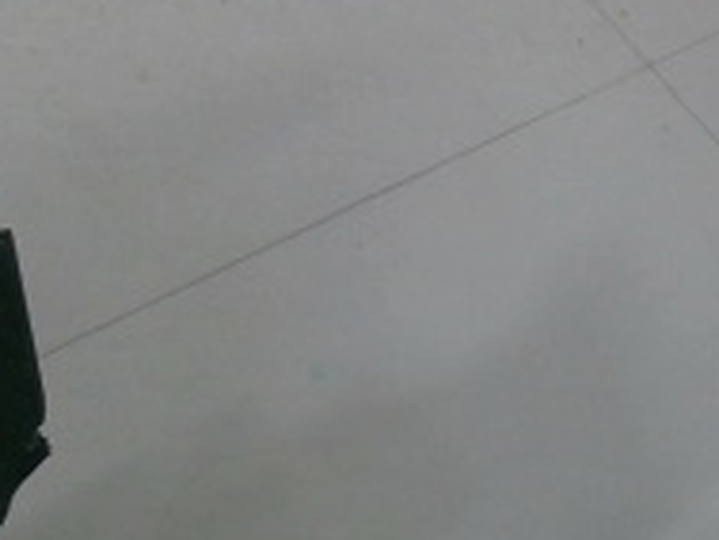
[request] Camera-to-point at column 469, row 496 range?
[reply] approximately 0.127m
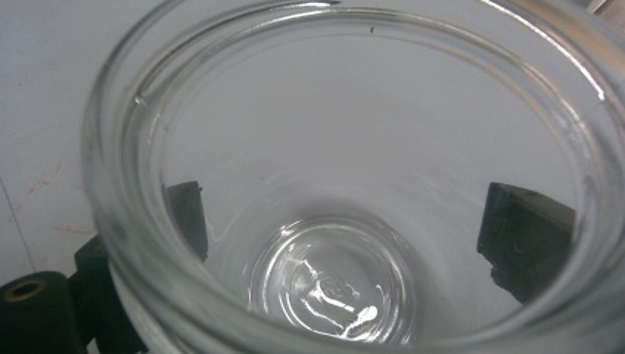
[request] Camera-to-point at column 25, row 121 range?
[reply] approximately 0.184m
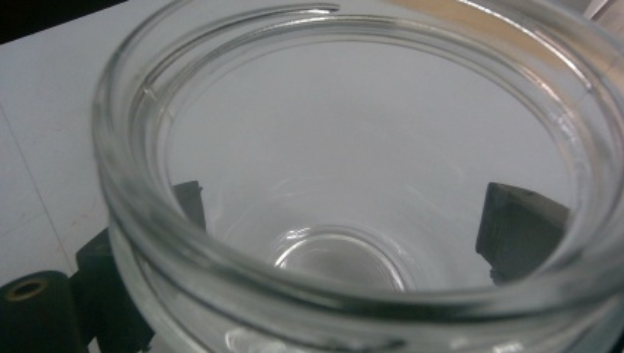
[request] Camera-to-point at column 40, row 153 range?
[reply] approximately 0.219m
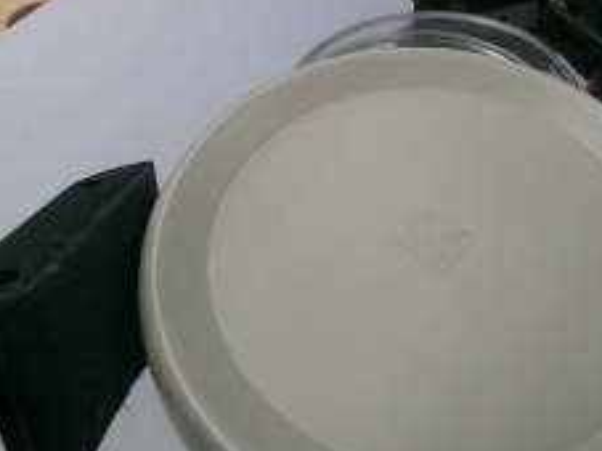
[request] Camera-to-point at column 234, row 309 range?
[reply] approximately 0.073m
